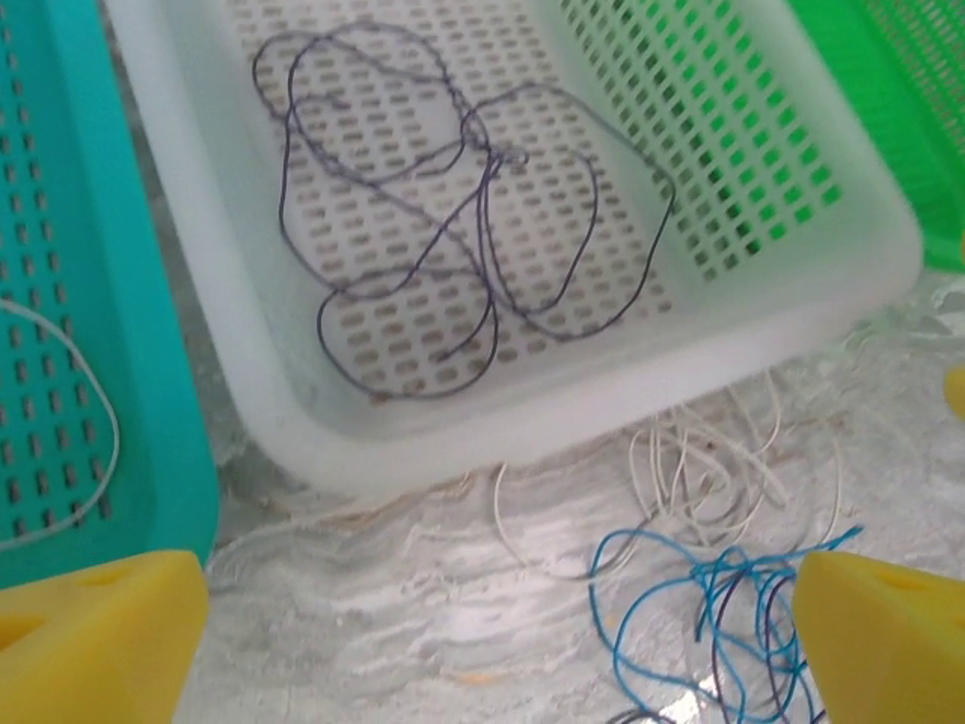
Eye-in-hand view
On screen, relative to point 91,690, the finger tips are higher.
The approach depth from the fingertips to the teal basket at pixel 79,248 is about 172 mm.
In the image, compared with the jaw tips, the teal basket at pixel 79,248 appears higher.
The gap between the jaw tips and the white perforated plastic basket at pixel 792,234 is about 242 mm.
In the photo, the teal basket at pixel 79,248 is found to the left of the gripper.
